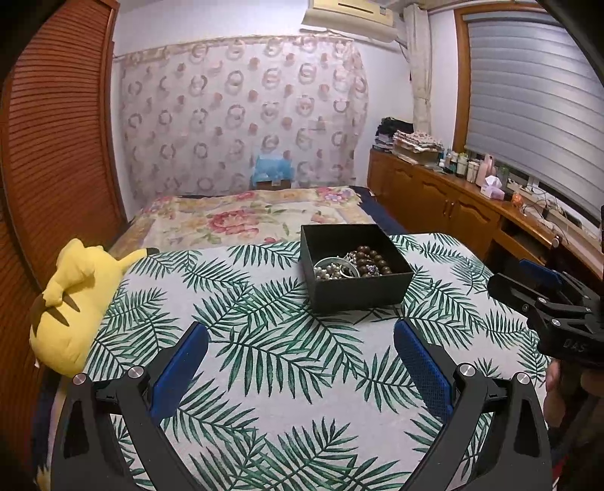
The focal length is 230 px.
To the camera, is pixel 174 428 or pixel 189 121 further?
pixel 189 121

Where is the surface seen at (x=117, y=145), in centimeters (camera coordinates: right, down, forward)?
(-171.9, -104.1, 146.4)

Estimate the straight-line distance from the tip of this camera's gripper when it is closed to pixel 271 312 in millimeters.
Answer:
162

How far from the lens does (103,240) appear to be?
2.748ft

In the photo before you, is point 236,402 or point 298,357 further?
point 298,357

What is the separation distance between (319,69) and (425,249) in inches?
79.52

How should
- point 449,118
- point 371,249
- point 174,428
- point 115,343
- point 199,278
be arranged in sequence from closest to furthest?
point 174,428
point 115,343
point 199,278
point 371,249
point 449,118

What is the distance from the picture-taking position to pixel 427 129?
1.67 meters

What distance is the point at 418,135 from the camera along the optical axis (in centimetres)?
159.8

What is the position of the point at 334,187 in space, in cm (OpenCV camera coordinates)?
(22.7, -47.7, 154.2)

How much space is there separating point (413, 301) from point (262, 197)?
1234 mm

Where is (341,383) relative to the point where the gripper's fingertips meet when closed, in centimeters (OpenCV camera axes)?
(4.0, 9.3, 7.7)

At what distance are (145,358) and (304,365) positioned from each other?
18.6cm

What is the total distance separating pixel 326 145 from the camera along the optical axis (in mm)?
1987

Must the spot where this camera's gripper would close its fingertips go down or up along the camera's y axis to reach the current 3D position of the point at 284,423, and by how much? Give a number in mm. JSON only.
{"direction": "down", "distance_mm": 116}

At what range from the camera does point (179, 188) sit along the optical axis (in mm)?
1890

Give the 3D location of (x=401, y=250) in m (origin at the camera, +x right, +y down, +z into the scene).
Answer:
(0.188, -0.012, 0.408)

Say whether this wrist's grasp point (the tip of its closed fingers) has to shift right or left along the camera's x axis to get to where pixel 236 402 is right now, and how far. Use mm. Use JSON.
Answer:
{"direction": "left", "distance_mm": 62}

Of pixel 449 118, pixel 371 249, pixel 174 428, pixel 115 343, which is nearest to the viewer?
pixel 174 428

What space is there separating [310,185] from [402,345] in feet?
7.17

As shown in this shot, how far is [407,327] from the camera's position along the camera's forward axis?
0.10m

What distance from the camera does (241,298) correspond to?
30.1 centimetres

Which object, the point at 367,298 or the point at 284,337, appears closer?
the point at 284,337

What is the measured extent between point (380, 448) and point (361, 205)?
134.5cm

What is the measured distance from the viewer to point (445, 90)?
135.3 cm

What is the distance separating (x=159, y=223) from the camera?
1037 mm

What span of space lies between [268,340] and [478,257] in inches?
53.74
